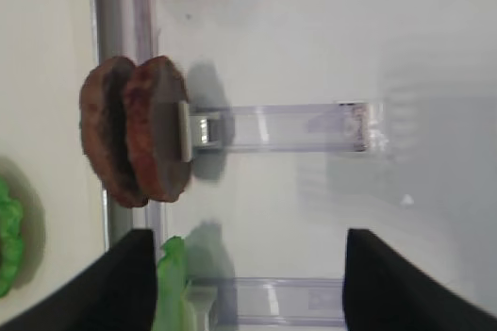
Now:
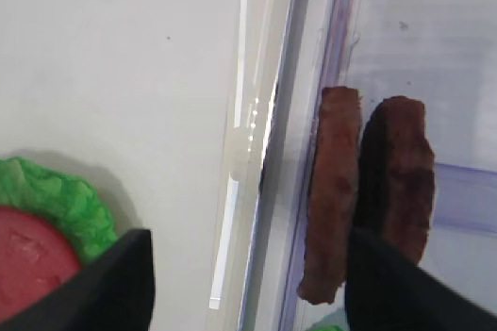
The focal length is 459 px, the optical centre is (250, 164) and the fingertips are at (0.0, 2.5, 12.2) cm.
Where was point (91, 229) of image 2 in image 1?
out of view
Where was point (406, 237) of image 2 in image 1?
[135, 132]
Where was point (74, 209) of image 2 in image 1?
out of view
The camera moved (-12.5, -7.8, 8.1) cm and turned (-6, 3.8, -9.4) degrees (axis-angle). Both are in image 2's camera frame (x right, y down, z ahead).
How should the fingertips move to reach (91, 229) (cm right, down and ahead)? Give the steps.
Same point in image 1: out of view, so can't triangulate
Depth ~ 24.6 cm
Right of the camera = (x - centre x) * depth / focal length = (91 - 250) * 24.6 / 459 = -8.5 cm
Down from the camera = (y - centre y) * depth / focal length = (229 - 164) * 24.6 / 459 = 3.5 cm
From the fingertips = (right, down, depth) - fingertips = (-8.5, 3.5, 24.6) - (0.0, 2.5, 12.2) = (-8.5, 1.0, 12.4) cm
Between the fingers? no
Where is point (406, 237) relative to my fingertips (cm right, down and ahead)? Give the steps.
Same point in image 1: (135, 132)
Lens distortion: small
Without the rotation = (135, 132) rotated by (6, -3.8, 9.4) degrees = (111, 61)
Parallax in x = 111 - 406 = -295 px
Pixels from centre = 111 - 250 = -139 px
Depth = (focal length * move right - pixels from centre * move ahead) / parallax = (459 * (-12.5) - (-139) * 8.1) / (-295) = (-5737.5 - (-1125.9)) / (-295) = -4611.6 / (-295) = 15.6 cm
Right of the camera = (x - centre x) * depth / focal length = (406 - 250) * 15.6 / 459 = 5.3 cm
Down from the camera = (y - centre y) * depth / focal length = (237 - 164) * 15.6 / 459 = 2.5 cm
From the fingertips = (right, down, depth) - fingertips = (5.3, 2.5, 15.6) - (0.0, 2.5, 12.2) = (5.3, 0.0, 3.4) cm
Between the fingers? no
